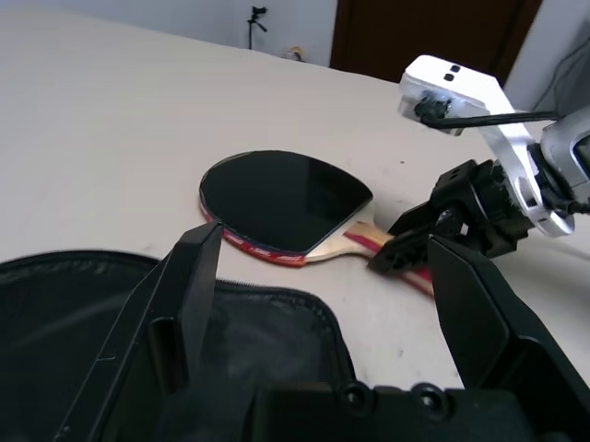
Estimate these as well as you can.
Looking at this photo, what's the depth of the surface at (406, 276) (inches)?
Maybe 10.9 in.
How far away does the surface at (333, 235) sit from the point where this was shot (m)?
0.285 m or so.
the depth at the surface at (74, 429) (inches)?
The camera is 2.2 in from the surface at (74, 429).
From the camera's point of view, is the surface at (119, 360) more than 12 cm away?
no
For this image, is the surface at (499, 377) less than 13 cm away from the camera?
yes
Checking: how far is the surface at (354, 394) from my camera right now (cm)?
Close to 6.1 cm.
